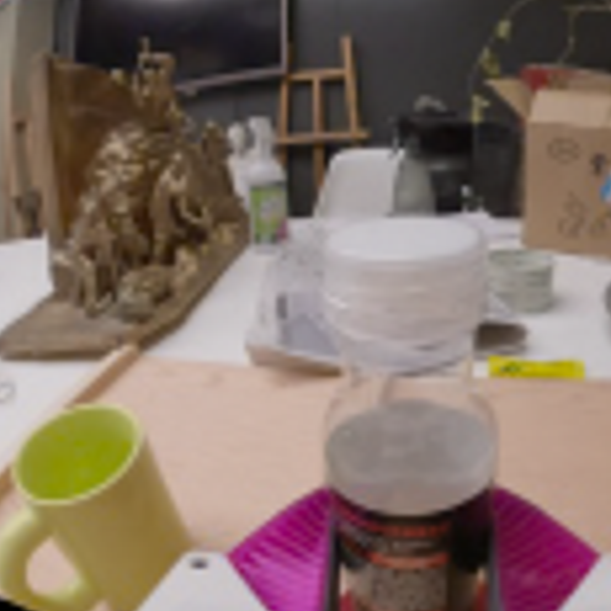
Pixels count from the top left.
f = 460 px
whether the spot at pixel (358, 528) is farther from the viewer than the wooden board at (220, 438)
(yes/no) no
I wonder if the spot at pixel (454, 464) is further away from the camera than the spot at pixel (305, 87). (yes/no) no
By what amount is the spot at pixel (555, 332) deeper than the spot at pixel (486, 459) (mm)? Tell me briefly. That's about 347 millimetres.
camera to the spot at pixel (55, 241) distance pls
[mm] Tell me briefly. That's 607 millimetres.
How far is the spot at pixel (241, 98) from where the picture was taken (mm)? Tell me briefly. Depth: 2381 millimetres.
